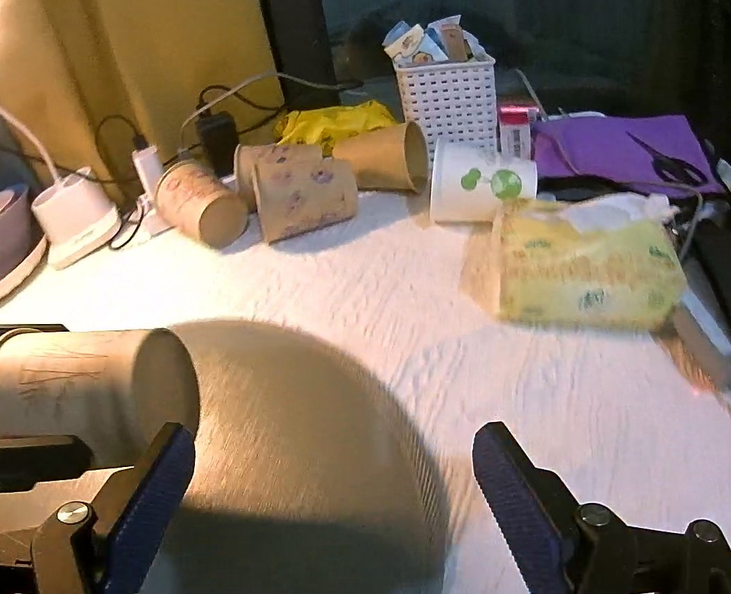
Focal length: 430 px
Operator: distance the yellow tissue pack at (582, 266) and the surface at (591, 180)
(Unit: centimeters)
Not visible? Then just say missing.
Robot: Approximately 15.2 centimetres.
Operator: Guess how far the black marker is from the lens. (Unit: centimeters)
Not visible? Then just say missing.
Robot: missing
